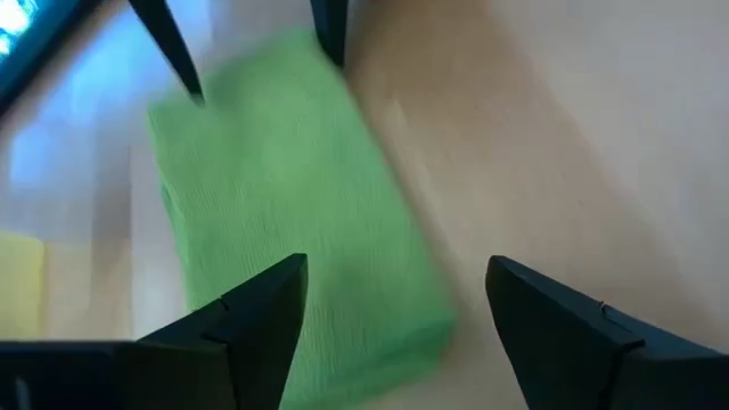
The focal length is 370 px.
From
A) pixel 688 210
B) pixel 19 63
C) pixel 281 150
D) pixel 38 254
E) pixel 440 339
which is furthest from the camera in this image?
pixel 19 63

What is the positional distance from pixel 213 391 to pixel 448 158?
0.346ft

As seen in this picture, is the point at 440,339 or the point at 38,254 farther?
the point at 38,254

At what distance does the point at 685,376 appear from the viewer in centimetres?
4.8

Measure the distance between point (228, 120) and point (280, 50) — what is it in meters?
0.04

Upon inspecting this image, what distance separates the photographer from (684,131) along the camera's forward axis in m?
0.10

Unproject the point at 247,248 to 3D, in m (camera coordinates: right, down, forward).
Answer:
(-0.050, 0.017, 0.154)

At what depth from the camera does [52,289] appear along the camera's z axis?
0.883ft

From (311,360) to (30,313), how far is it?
266 mm

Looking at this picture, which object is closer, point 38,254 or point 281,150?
point 281,150

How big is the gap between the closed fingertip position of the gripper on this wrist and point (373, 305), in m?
0.02

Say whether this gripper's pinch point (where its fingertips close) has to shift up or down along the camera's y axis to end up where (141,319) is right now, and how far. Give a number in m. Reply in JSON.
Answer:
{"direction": "down", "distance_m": 0.043}

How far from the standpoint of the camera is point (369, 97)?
6.29 inches

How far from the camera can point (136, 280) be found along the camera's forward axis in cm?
21.7

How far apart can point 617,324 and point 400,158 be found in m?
0.09

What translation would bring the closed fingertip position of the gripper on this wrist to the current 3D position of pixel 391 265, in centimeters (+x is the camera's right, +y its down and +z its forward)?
(-0.2, 0.1, 2.0)

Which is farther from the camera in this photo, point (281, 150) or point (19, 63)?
point (19, 63)

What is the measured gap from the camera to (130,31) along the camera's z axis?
0.32 metres

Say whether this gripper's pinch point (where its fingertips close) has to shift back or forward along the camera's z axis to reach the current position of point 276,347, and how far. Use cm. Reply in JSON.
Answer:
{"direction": "back", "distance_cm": 3.2}

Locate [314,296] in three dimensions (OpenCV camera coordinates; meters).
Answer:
(-0.019, 0.032, 0.136)

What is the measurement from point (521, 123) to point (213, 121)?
139mm

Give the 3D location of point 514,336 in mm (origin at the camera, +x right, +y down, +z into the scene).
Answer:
(36, 31, 89)

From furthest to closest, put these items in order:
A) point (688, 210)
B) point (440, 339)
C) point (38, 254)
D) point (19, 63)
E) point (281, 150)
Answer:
point (19, 63) → point (38, 254) → point (281, 150) → point (440, 339) → point (688, 210)

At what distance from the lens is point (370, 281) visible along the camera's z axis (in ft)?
0.43

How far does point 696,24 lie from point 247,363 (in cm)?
14.5

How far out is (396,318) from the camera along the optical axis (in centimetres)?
12.2

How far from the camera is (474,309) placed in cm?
11.5
